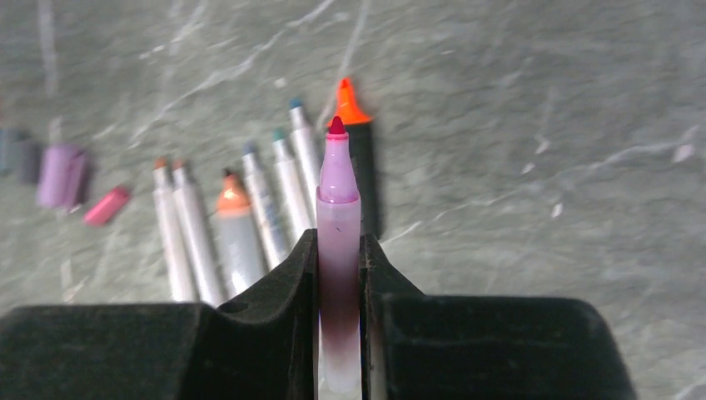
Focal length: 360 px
> How far does point (x=184, y=86) lie from the point of view of this shot?
Point (x=184, y=86) sits about 9.2 inches away.
> Say the depth of point (x=630, y=103).
It's 8.1 inches away.
> how far is it point (x=630, y=103) to point (x=236, y=45)
Looks like 9.4 inches.
> Of point (x=337, y=334) and point (x=236, y=45), which is a longer way from the camera?
My answer is point (x=236, y=45).
> depth of point (x=671, y=133)
I'd estimate 8.1 inches.
